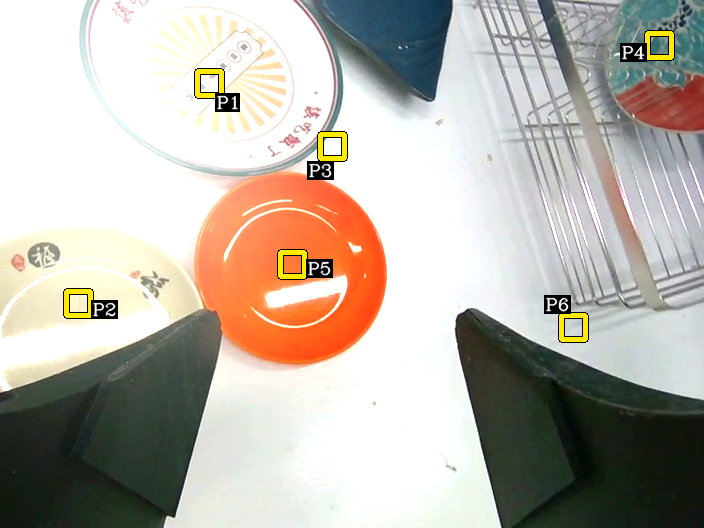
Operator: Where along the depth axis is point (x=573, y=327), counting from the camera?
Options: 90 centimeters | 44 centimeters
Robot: 44 centimeters
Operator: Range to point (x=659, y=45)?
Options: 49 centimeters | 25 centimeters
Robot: 49 centimeters
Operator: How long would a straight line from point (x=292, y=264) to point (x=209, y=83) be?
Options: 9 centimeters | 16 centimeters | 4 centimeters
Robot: 16 centimeters
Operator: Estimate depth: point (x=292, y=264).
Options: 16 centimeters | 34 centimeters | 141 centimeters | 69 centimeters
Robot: 34 centimeters
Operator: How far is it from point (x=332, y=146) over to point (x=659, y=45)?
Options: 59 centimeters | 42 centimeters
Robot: 42 centimeters
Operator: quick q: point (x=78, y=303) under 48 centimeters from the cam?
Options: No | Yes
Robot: Yes
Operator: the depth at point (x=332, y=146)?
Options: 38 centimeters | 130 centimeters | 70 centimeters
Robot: 38 centimeters
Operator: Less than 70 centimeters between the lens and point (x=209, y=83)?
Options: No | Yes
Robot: Yes
